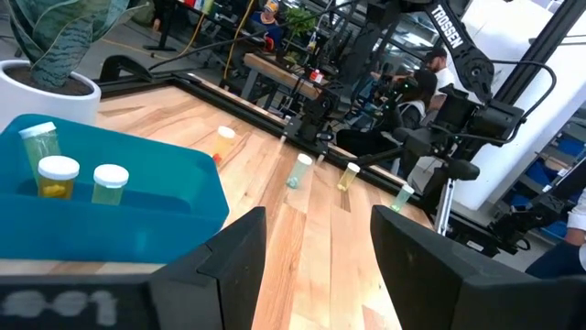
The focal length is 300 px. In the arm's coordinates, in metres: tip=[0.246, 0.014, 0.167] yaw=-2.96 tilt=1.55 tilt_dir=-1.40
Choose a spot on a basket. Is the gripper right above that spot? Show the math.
Basket: at (156, 220)
Where the gripper would land: below the image
Error right in the image ≈ -0.084 m
Error up in the image ≈ 0.124 m
Image right, in the arm's axes = (cos(yaw), sin(yaw)) = (cos(-2.96), sin(-2.96)) = (-0.984, -0.181)
Image up, in the arm's axes = (-sin(yaw), cos(yaw)) = (0.181, -0.984)
Move = error right × image right + error up × image up = -0.084 × (-0.984, -0.181) + 0.124 × (0.181, -0.984) = (0.105, -0.107) m
Target = tip + move = (0.246, 0.014) + (0.105, -0.107) = (0.351, -0.093) m
Length of the move = √(0.105² + (-0.107)²) = 0.150 m
Lined up (within 0.02 m)? 0.150 ≥ 0.02, so no
